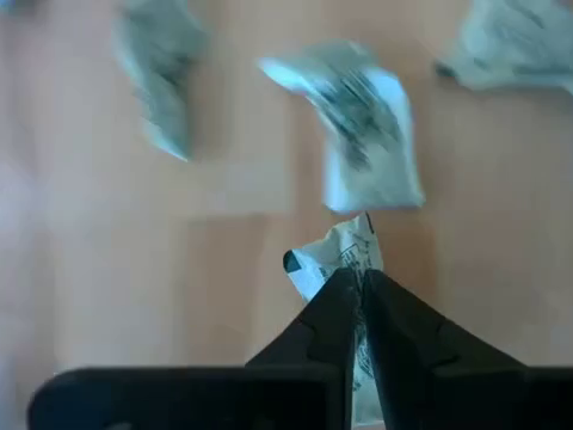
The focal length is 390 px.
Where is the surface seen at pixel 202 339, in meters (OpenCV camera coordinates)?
(-0.028, 0.042, 0.133)

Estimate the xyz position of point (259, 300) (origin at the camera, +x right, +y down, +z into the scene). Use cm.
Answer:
(-0.8, 2.8, 12.7)

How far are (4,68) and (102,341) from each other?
0.10 m

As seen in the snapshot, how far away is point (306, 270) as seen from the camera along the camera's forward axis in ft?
0.38

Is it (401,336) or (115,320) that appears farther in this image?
(115,320)

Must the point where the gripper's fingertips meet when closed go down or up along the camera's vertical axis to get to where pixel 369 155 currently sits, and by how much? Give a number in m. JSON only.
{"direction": "up", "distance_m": 0.037}

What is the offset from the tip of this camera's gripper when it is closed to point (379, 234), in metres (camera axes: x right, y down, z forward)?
(0.007, -0.014, 0.008)

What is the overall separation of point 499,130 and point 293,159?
6.2 cm

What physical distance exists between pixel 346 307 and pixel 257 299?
0.05 meters

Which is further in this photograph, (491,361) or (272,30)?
(272,30)

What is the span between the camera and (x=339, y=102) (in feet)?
0.37

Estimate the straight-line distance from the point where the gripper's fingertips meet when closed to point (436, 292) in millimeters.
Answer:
25

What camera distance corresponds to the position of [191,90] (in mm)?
131

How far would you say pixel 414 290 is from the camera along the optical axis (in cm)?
11.4

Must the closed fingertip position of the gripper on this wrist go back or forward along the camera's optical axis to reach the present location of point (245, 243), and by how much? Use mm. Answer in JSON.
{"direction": "forward", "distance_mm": 20}

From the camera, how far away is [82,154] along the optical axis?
0.468 ft

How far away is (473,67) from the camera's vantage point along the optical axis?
106mm

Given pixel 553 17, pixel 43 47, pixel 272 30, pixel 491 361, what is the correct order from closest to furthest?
pixel 491 361
pixel 553 17
pixel 272 30
pixel 43 47

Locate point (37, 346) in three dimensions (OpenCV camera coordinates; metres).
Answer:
(-0.091, 0.048, 0.150)

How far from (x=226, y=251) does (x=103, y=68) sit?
0.252 feet

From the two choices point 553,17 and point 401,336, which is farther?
point 553,17

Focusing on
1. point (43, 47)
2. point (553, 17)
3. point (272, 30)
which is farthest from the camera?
point (43, 47)

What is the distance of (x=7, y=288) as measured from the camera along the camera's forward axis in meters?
0.15

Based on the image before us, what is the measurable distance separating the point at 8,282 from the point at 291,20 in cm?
13.8

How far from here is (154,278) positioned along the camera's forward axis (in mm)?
137

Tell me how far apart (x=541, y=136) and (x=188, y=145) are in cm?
10.8

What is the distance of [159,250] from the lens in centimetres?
13.6
